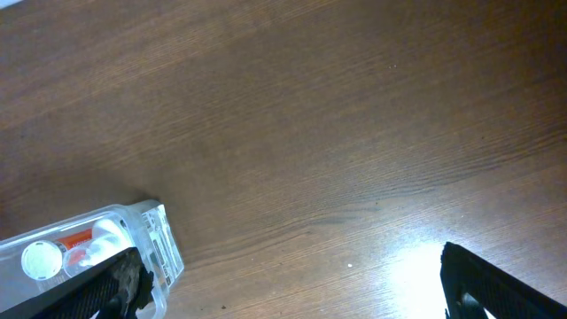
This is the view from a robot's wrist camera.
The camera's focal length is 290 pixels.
left or right of the jaws: the white cap

Left.

Along the approach vector, what's the offset from the TCP to the white cap, in millimetres?

~118 mm.

